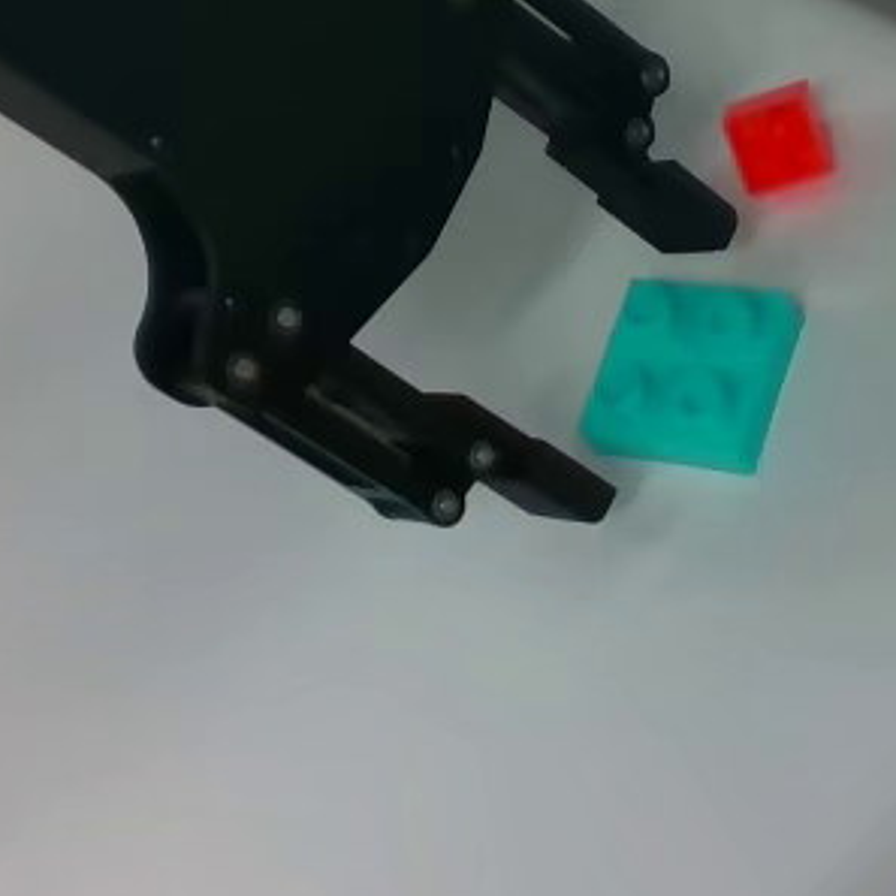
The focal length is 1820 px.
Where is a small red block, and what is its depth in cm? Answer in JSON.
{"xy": [779, 137], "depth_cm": 32.8}
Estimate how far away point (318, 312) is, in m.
0.244
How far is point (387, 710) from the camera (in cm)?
31.8
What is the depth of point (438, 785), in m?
0.306
